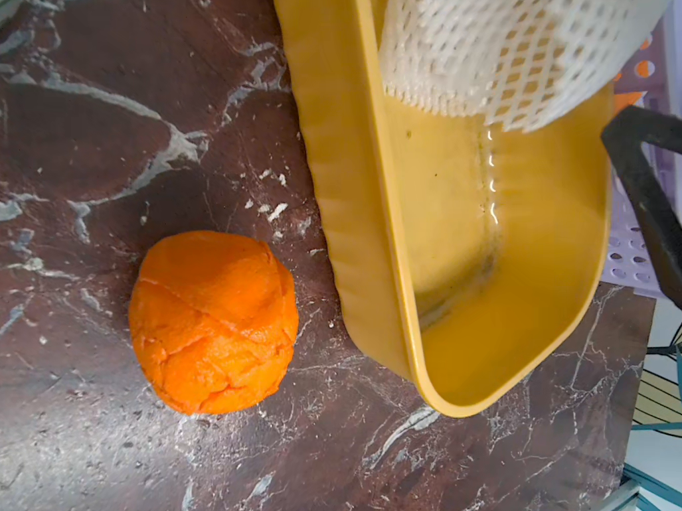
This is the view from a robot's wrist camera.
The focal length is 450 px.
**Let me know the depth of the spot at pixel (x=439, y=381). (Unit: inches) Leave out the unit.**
9.5

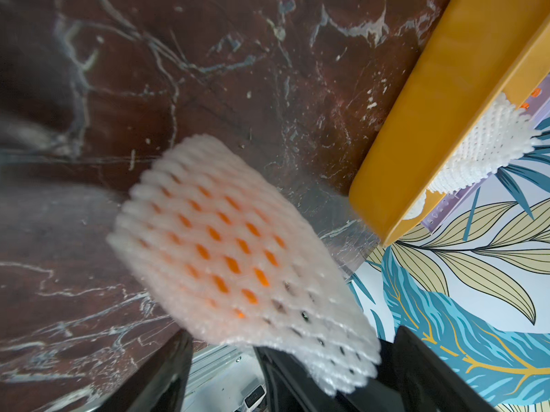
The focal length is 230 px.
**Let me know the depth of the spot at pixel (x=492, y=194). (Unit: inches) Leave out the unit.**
20.7

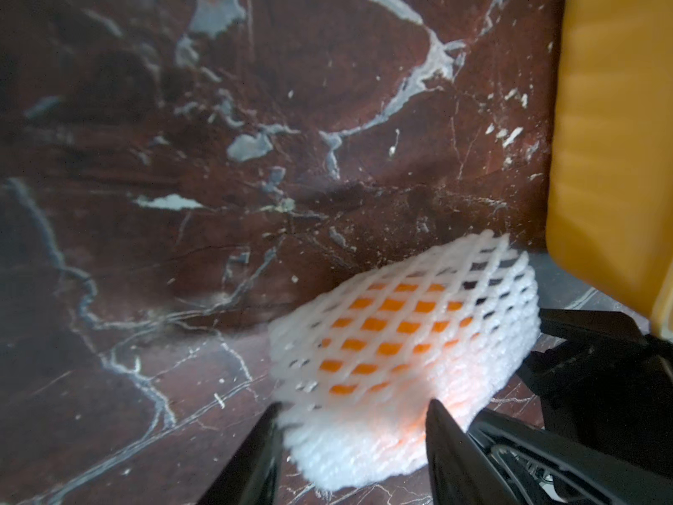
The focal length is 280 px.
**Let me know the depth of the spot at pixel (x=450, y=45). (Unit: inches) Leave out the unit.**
3.9

